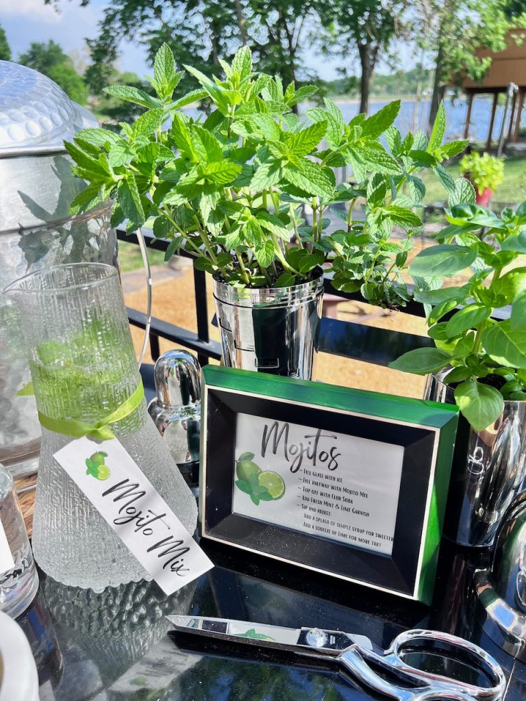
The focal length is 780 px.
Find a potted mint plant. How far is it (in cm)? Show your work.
Location: (266, 199)
Edges: (81, 132), (406, 258)
Size in the image = sqrt((406 - 81)^2 + (258 - 132)^2) = 349 px
Physical size ≈ 28.2 cm
Depth = focal length * physical size / size in the image = 780 * 28.2 / 349 = 63.0 cm
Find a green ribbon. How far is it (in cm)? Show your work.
Location: (97, 426)
Edges: (44, 428), (141, 401)
Size in the image = sqrt((141 - 44)^2 + (428 - 401)^2) = 101 px
Physical size ≈ 7.6 cm
Depth = focal length * physical size / size in the image = 780 * 7.6 / 101 = 58.7 cm
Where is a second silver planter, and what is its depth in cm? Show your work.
Location: (270, 327)
Edges: (218, 319), (318, 334)
Size in the image = sqrt((318 - 218)^2 + (334 - 319)^2) = 101 px
Physical size ≈ 8.7 cm
Depth = focal length * physical size / size in the image = 780 * 8.7 / 101 = 67.2 cm
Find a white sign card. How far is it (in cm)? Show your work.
Location: (317, 480)
Edges: (235, 453), (397, 508)
Size in the image = sqrt((397 - 235)^2 + (508 - 453)^2) = 171 px
Physical size ≈ 13.3 cm
Depth = focal length * physical size / size in the image = 780 * 13.3 / 171 = 60.7 cm
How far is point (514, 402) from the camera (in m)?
0.57
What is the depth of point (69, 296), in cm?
56.2
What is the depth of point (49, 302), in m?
0.56
